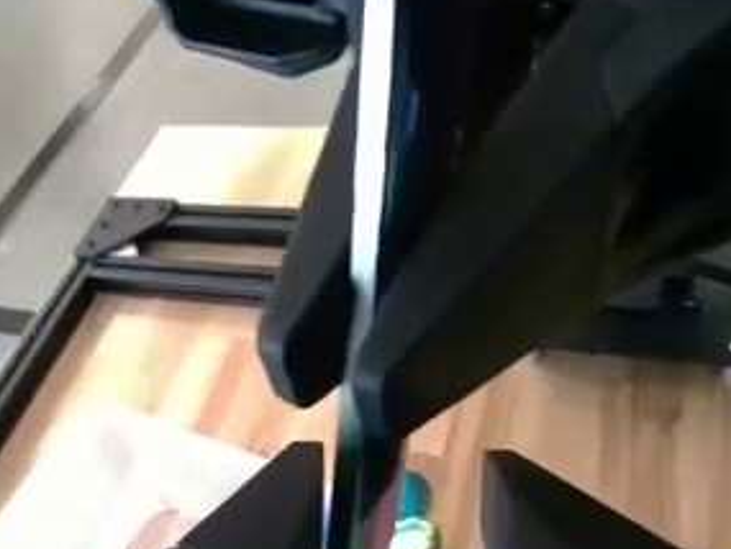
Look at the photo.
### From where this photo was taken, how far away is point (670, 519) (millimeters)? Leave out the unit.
389

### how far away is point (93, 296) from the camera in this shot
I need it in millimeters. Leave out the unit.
589

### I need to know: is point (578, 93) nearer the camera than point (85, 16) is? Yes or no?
yes

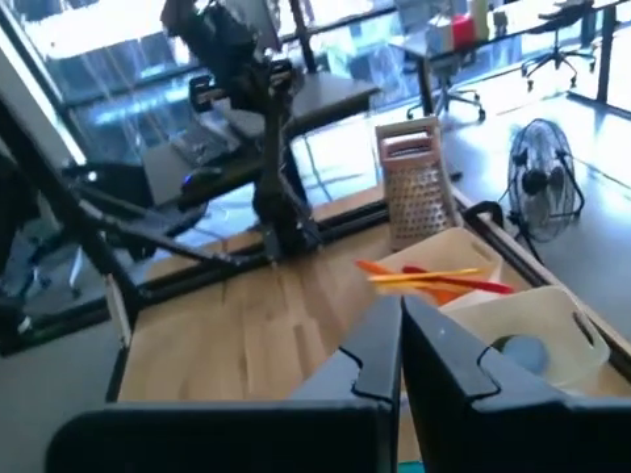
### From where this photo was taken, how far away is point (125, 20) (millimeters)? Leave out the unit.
3536

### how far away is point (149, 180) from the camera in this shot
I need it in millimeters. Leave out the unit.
1463

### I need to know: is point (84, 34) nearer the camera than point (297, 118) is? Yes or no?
no

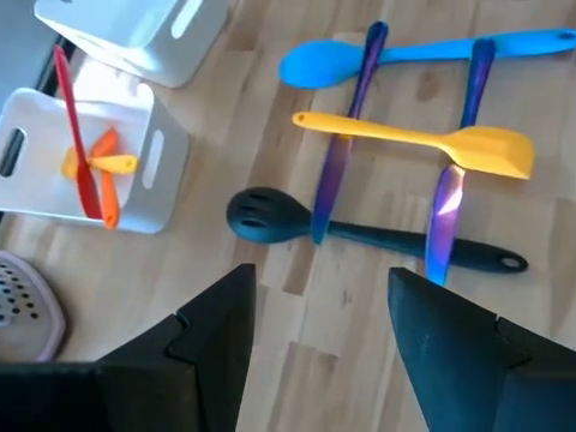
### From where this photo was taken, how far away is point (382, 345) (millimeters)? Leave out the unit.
322

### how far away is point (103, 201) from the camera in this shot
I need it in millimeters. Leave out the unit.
338

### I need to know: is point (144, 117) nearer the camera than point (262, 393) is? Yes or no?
no

